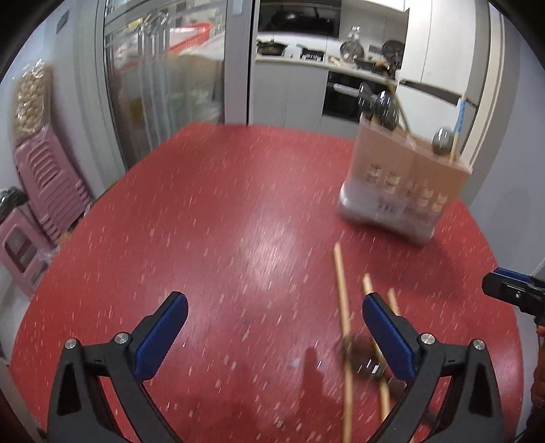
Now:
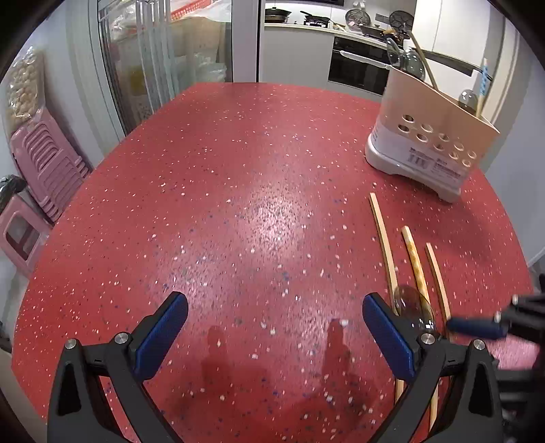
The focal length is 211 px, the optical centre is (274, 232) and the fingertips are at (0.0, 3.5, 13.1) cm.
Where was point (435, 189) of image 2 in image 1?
[405, 235]
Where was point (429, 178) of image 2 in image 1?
[397, 225]
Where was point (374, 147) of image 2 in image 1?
[344, 197]
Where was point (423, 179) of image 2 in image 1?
[391, 227]
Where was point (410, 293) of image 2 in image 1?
[362, 338]
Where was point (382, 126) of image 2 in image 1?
[351, 176]
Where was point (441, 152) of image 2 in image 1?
[409, 200]
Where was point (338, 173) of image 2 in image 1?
[307, 225]
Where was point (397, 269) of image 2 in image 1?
[352, 317]
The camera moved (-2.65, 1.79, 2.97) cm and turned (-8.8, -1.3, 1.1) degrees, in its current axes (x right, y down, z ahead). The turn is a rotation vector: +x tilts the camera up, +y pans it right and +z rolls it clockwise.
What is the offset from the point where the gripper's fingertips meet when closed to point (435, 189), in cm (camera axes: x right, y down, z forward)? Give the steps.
Same point in image 1: (405, 235)
Lens distortion: too large to triangulate
Depth: about 21.3 cm
Right of the camera: about 21.3 cm
Down from the camera: about -5.6 cm
From the fingertips = (right, down, depth) - fingertips = (21.3, -5.6, 21.3) - (0.0, 3.5, 13.1) = (21.3, -9.1, 8.2) cm
If I closed now, would that point be between the fingertips? no
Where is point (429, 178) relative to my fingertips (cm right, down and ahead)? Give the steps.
Same point in image 1: (397, 225)
Lens distortion: too large to triangulate
Depth: about 20.9 cm
Right of the camera: about 19.8 cm
Down from the camera: about -6.9 cm
From the fingertips = (right, down, depth) - fingertips = (19.8, -6.9, 20.9) - (0.0, 3.5, 13.1) = (19.8, -10.4, 7.8) cm
If I closed now, would that point be between the fingertips? no
